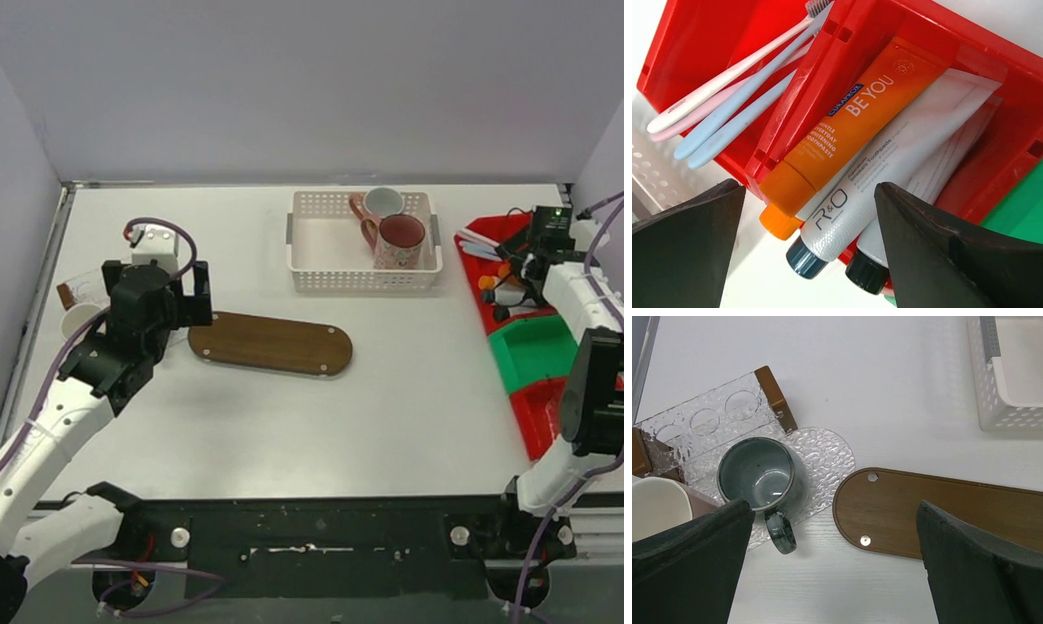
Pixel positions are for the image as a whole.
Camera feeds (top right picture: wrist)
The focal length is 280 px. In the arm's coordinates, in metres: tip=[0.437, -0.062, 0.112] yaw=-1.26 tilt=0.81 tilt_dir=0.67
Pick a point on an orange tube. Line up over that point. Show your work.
Orange tube: at (851, 122)
Going straight down, the gripper lands at: (817, 181)
Offset right in the picture ≈ 0.016 m
Offset up in the picture ≈ 0.034 m
Picture right, in the arm's axes = (cos(yaw), sin(yaw)) = (cos(-1.26), sin(-1.26)) = (0.306, -0.952)
Picture up, in the arm's axes = (-sin(yaw), cos(yaw)) = (0.952, 0.306)
Move = offset right × picture right + offset up × picture up = 0.016 × (0.306, -0.952) + 0.034 × (0.952, 0.306) = (0.037, -0.005) m
New position = tip + move = (0.437, -0.062) + (0.037, -0.005) = (0.474, -0.067) m
Length of the move = √(0.037² + (-0.005)²) = 0.037 m
Lined up to begin with (within 0.02 m)? 0.037 ≥ 0.02, so no
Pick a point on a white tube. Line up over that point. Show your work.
White tube: at (884, 167)
Going straight down, the gripper lands at: (817, 181)
Offset right in the picture ≈ 0.036 m
Offset up in the picture ≈ 0.006 m
Picture right, in the arm's axes = (cos(yaw), sin(yaw)) = (cos(-1.26), sin(-1.26)) = (0.306, -0.952)
Picture up, in the arm's axes = (-sin(yaw), cos(yaw)) = (0.952, 0.306)
Move = offset right × picture right + offset up × picture up = 0.036 × (0.306, -0.952) + 0.006 × (0.952, 0.306) = (0.017, -0.032) m
New position = tip + move = (0.437, -0.062) + (0.017, -0.032) = (0.454, -0.094) m
Length of the move = √(0.017² + (-0.032)²) = 0.036 m
Lined up to begin with (within 0.02 m)? 0.036 ≥ 0.02, so no
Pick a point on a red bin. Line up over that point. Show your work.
Red bin: at (704, 39)
Going straight down, the gripper lands at: (817, 181)
Offset right in the picture ≈ -0.113 m
Offset up in the picture ≈ 0.099 m
Picture right, in the arm's axes = (cos(yaw), sin(yaw)) = (cos(-1.26), sin(-1.26)) = (0.306, -0.952)
Picture up, in the arm's axes = (-sin(yaw), cos(yaw)) = (0.952, 0.306)
Move = offset right × picture right + offset up × picture up = -0.113 × (0.306, -0.952) + 0.099 × (0.952, 0.306) = (0.060, 0.138) m
New position = tip + move = (0.437, -0.062) + (0.060, 0.138) = (0.497, 0.076) m
Length of the move = √(0.060² + 0.138²) = 0.150 m
Lined up to begin with (within 0.02 m)? 0.150 ≥ 0.02, so no
